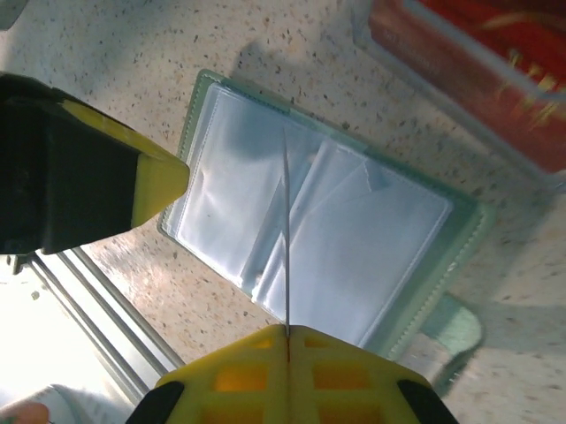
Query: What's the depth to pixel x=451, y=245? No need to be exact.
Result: 14 centimeters
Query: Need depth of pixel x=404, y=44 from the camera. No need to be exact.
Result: 13 centimeters
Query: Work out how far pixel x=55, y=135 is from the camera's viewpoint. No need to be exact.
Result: 12 centimeters
